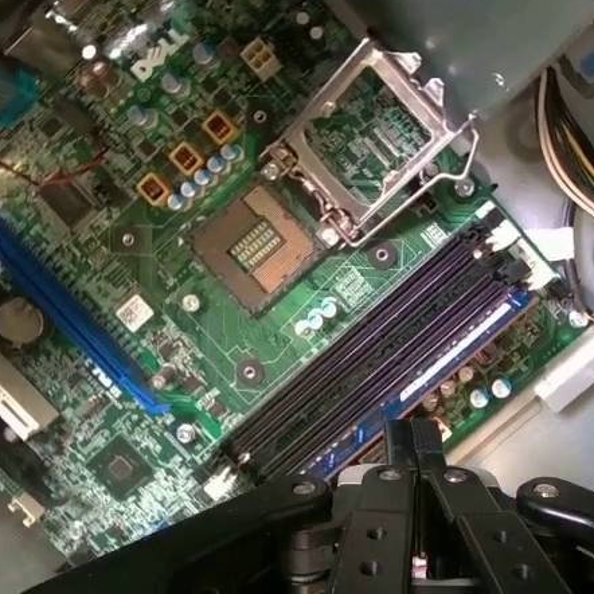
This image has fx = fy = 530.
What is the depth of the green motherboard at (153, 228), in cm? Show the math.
Physical size ≈ 19.9 cm
Edges: (22, 372), (340, 25)
Size in pixels = √((340 - 22)² + (372 - 25)²) = 471 px
Distance from the camera = focal length × physical size / size in pixels = 530 × 19.9 / 471 = 22.4 cm
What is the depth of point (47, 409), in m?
0.223
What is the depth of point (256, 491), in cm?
10.1
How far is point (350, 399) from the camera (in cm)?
21.9
